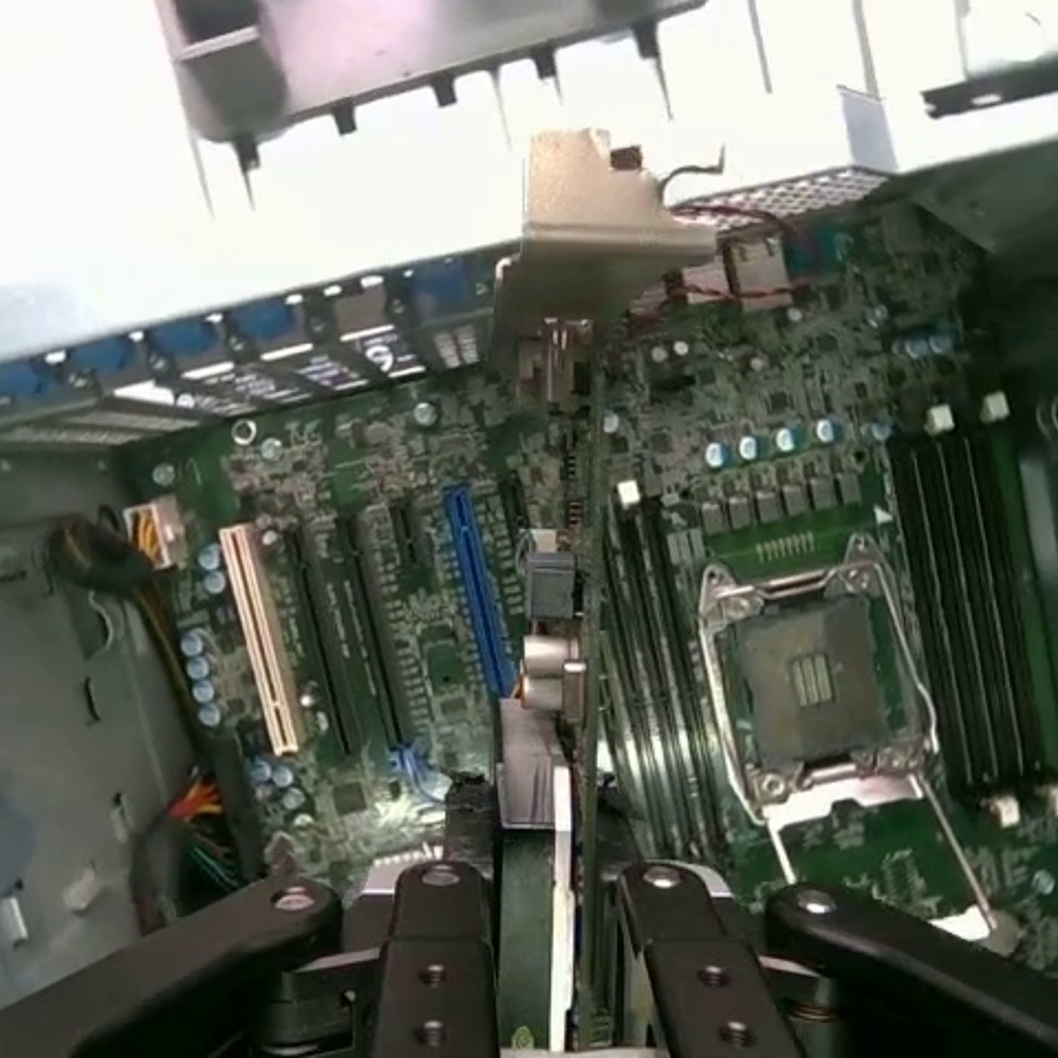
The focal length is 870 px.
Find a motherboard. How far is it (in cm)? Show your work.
Pixel: (825, 695)
Edges: (208, 731), (1032, 582)
Span in the image = sqrt((1032 - 208)^2 + (731 - 582)^2) = 837 px
Actual span: about 31.7 cm
Depth = focal length * actual span / span in the image = 870 * 31.7 / 837 = 32.9 cm
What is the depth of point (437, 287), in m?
0.206
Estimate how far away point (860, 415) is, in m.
0.320
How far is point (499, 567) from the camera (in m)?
0.326
